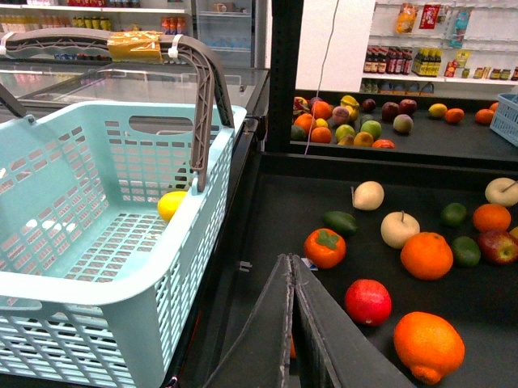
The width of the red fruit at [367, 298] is 7.6 centimeters.
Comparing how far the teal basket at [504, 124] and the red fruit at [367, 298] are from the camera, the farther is the teal basket.
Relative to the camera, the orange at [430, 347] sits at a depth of 46.5 centimeters.
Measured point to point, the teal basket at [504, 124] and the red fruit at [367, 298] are 130.4 centimeters apart.
